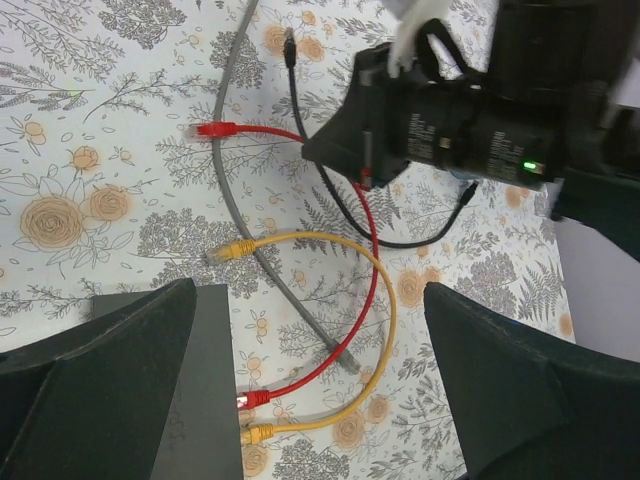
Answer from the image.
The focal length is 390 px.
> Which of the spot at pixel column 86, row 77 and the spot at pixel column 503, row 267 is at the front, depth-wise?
The spot at pixel column 86, row 77.
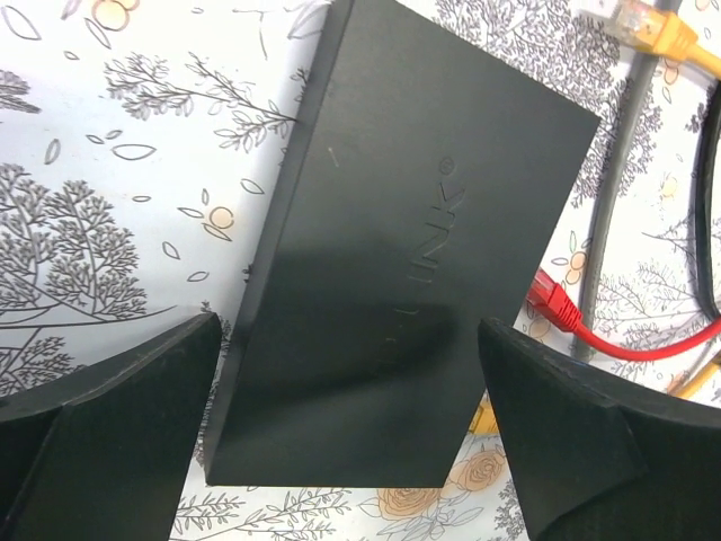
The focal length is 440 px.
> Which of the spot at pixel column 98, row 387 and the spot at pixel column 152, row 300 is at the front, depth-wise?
The spot at pixel column 98, row 387.
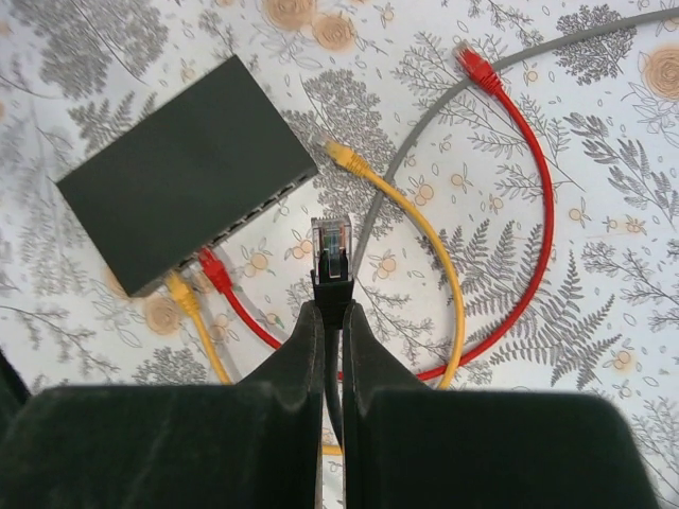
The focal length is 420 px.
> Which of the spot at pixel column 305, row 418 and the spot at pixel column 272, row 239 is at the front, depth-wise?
The spot at pixel column 305, row 418.
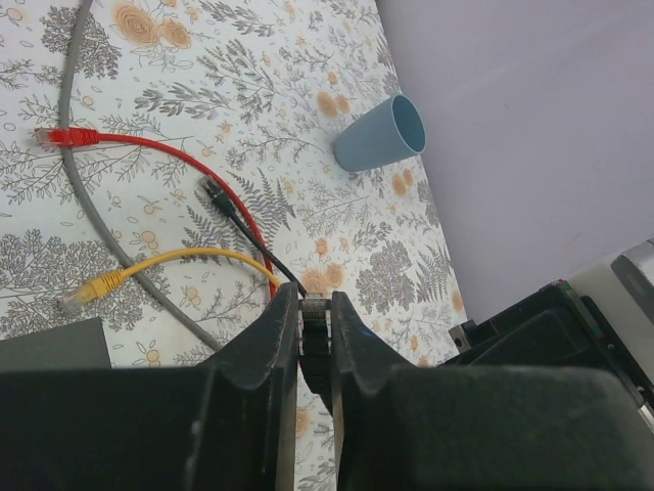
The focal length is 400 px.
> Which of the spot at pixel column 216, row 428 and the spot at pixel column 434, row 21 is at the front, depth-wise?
The spot at pixel column 216, row 428.
